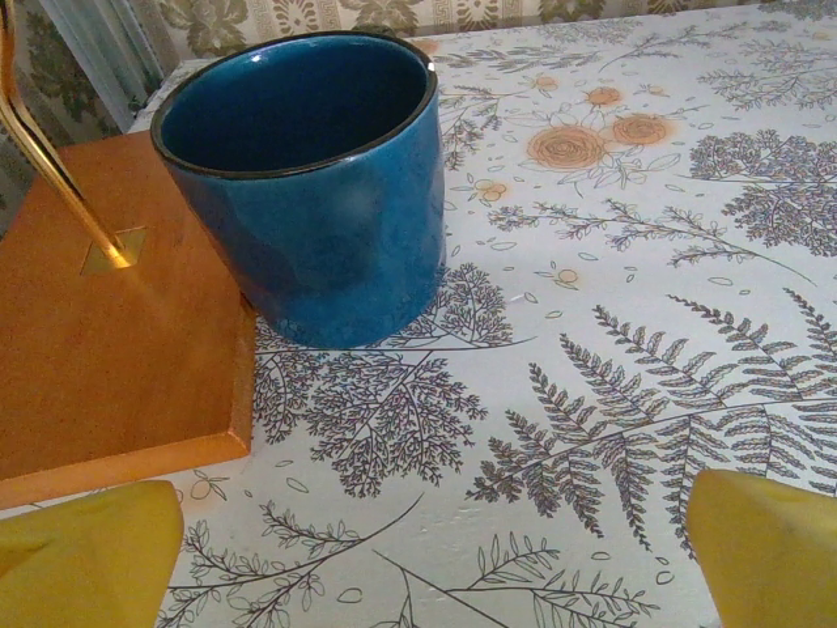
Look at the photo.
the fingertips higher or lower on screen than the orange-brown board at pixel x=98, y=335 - lower
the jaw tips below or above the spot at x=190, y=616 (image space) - above
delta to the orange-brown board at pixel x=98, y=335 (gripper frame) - left 13.2 centimetres / down 2.4 centimetres / forward 10.8 centimetres
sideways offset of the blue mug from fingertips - left 3.3 centimetres
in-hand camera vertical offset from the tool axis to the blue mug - up 4.4 centimetres
